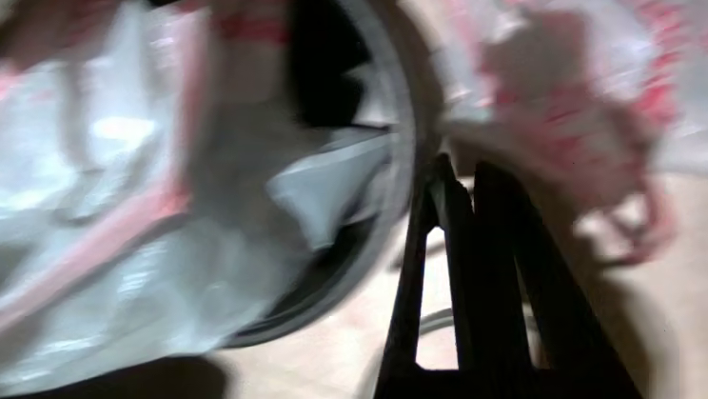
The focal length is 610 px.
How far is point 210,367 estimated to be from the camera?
2.255 ft

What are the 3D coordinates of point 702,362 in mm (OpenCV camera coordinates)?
(346, 162, 569)

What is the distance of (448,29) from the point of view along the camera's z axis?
570 mm

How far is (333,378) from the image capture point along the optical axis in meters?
0.656

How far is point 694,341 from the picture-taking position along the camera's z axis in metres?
0.568

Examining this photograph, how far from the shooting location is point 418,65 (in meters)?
0.587

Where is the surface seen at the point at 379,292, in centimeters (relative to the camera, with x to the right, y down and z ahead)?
(2.7, 9.7, 63.1)

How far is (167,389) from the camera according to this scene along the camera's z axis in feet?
2.314

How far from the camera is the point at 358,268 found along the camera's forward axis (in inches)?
15.07

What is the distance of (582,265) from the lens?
22.78 inches

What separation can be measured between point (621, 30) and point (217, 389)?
1.834 feet

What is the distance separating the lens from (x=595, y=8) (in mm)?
336

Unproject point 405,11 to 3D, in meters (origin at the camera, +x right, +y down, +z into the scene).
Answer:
(0.050, -0.178, 0.582)
